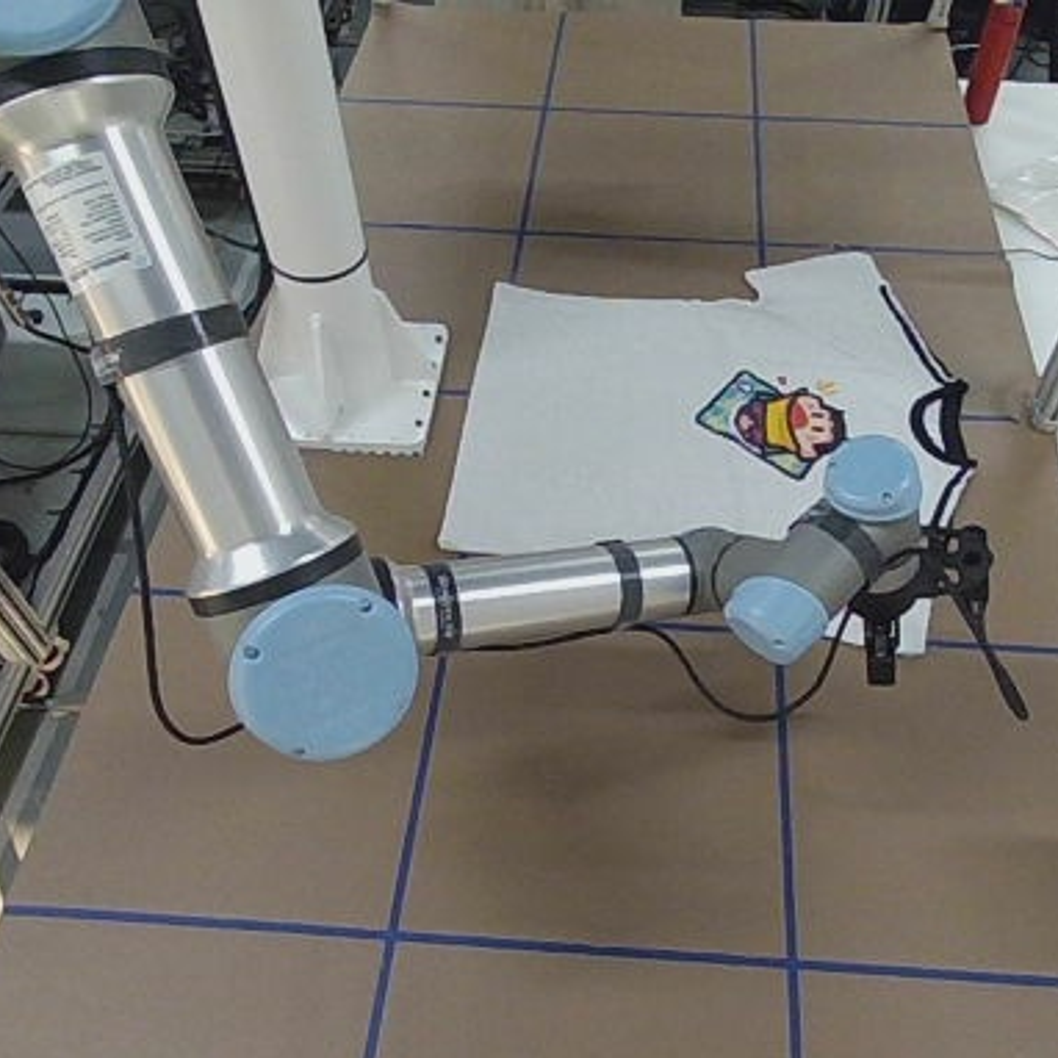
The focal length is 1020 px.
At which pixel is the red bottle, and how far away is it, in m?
(995, 45), 2.002 m
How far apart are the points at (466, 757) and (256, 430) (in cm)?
58.3
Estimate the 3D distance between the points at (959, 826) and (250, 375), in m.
0.84
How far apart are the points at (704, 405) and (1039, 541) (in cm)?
48.9
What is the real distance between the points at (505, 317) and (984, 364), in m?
0.73
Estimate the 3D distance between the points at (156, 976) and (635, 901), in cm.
47.7
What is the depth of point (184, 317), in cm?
58.6
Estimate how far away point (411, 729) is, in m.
1.16
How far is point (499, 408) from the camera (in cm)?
146.2
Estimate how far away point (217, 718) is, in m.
1.17
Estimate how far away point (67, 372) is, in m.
2.61
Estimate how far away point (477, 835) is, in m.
1.09
